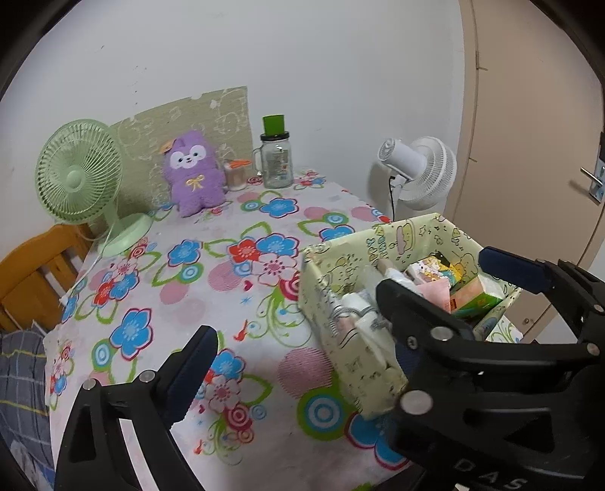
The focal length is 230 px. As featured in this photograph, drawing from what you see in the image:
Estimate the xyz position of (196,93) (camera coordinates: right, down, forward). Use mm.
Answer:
(-286, -449, 441)

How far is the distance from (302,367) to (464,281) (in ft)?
0.73

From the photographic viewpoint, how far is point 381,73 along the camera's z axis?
59.5cm

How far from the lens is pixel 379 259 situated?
0.856 ft

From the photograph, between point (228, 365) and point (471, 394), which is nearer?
point (471, 394)

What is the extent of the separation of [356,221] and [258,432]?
15.19 inches

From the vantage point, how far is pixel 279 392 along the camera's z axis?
212mm

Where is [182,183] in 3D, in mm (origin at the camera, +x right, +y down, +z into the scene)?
(-288, -190, 469)

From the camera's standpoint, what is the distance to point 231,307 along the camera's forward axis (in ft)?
0.98

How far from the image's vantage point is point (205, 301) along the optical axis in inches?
12.09

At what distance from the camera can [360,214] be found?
461 millimetres

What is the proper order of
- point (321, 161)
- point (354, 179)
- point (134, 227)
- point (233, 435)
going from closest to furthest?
point (233, 435) → point (134, 227) → point (321, 161) → point (354, 179)

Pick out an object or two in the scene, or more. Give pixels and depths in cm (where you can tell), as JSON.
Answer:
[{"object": "wooden chair", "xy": [29, 272]}, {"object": "flower-patterned table", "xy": [212, 286], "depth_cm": 32.8}, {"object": "pale yellow-green patterned box", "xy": [352, 314], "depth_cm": 16.6}, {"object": "beige door", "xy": [529, 151]}, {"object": "small cup", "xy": [236, 173], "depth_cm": 55.7}, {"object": "green desk fan", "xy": [82, 177]}]

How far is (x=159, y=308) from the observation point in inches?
11.70

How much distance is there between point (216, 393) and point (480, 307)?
0.953 feet

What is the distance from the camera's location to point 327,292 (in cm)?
17.9

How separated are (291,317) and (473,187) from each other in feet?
3.98

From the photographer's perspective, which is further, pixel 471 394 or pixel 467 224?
pixel 467 224
